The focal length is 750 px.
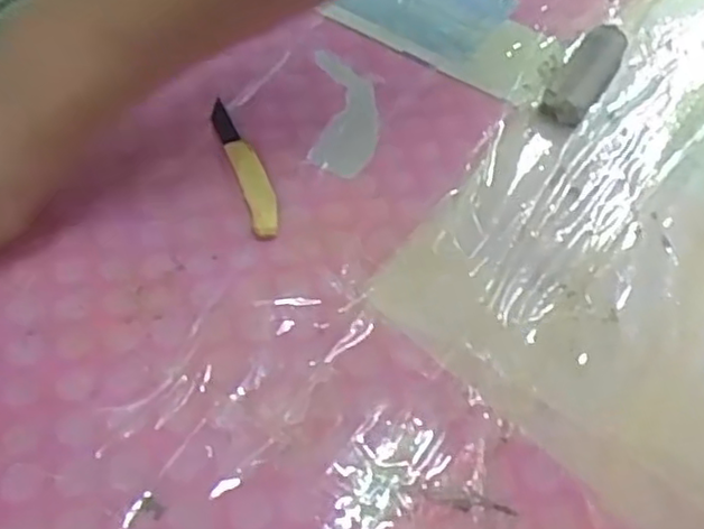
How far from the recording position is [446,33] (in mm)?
384

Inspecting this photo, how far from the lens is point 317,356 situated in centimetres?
26.8

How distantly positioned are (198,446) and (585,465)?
0.130 metres

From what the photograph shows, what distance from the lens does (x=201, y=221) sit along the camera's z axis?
11.57 inches

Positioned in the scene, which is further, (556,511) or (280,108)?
(280,108)

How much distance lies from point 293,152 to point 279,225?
4.2cm

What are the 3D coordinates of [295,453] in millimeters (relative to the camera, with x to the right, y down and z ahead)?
(-18, 61, 245)

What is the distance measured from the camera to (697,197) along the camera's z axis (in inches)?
13.25

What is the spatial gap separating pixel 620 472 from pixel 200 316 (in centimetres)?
15.5

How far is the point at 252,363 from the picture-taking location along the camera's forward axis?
0.262 m

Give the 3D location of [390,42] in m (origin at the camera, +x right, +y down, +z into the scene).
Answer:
(0.019, -0.110, 0.371)

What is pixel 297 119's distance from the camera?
33.4cm

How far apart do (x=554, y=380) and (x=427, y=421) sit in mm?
52

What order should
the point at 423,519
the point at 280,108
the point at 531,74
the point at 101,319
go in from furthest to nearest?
the point at 531,74 > the point at 280,108 > the point at 101,319 > the point at 423,519

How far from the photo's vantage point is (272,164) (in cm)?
31.9

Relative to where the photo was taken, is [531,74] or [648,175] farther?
[531,74]

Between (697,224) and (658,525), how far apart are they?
0.141 m

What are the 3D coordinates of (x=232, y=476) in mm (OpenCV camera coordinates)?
(-38, 67, 237)

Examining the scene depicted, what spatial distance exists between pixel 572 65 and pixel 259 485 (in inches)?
9.72

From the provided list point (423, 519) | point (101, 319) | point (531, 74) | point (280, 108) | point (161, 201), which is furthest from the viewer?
point (531, 74)

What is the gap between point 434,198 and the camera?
31.7 centimetres

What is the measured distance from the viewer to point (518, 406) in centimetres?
26.7
